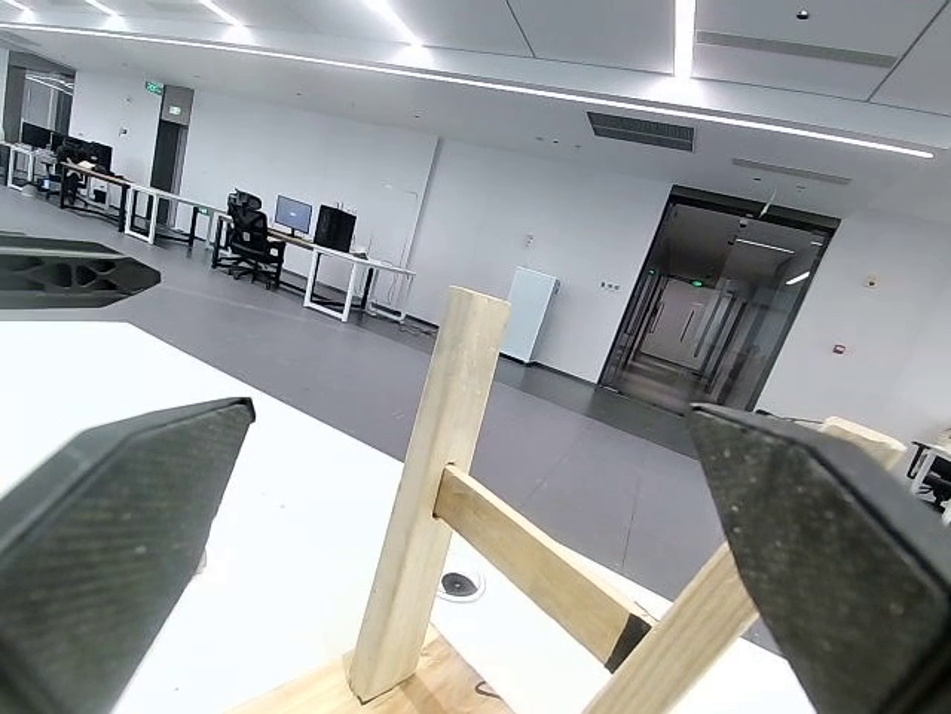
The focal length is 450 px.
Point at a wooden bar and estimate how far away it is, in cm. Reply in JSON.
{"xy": [596, 613], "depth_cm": 17.9}
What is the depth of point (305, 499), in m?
0.42
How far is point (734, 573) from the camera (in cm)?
14.5
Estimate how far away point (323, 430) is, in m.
0.57
